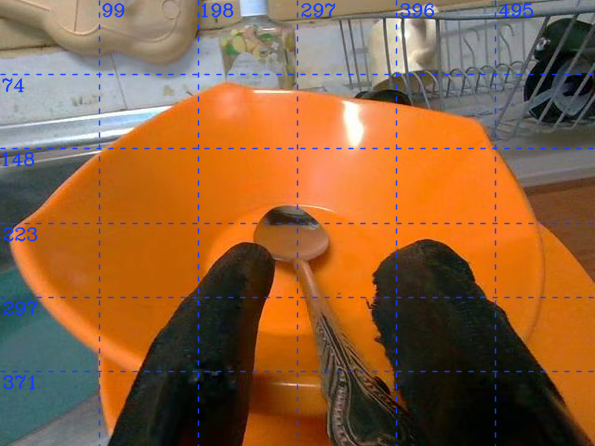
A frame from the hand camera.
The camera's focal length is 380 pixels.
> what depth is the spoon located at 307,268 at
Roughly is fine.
Approximately 7 inches.
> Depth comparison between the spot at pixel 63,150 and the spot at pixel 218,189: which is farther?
The spot at pixel 63,150.
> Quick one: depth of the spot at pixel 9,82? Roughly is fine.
Approximately 19 inches.
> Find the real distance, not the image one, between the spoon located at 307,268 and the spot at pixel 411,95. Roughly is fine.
Approximately 13 inches.
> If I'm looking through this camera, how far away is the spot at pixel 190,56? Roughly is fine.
Approximately 19 inches.
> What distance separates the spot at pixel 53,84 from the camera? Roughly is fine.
Approximately 19 inches.
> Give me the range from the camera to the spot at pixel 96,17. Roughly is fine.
Approximately 17 inches.
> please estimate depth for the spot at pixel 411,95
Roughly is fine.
Approximately 17 inches.
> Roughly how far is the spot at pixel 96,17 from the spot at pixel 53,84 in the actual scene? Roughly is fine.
Approximately 4 inches.
